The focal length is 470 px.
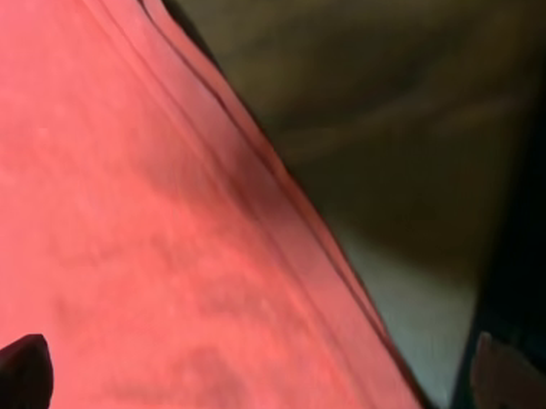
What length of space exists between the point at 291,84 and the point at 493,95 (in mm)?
64

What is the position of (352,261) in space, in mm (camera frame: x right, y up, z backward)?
(26, -19, -155)

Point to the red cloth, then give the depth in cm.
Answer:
(16, 203), 19.3 cm

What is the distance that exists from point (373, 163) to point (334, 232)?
26 mm

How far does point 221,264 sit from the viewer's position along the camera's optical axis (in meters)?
0.167

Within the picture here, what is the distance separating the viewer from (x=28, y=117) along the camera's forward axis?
0.192 meters

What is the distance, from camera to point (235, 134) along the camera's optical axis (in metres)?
0.167

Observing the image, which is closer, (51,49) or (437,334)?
(437,334)

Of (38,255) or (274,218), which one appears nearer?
(274,218)

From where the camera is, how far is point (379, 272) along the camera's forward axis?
0.152m

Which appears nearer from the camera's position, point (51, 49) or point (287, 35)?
point (287, 35)

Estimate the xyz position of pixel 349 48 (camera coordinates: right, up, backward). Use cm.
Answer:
(2.5, 5.2, -15.6)

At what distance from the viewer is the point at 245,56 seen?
6.55 inches

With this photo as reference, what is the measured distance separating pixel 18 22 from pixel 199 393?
0.559 feet

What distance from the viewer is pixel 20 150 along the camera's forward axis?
19.3cm

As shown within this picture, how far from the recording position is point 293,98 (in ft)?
0.529

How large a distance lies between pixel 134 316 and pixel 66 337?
3.3cm

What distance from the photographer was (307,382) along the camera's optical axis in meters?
0.158
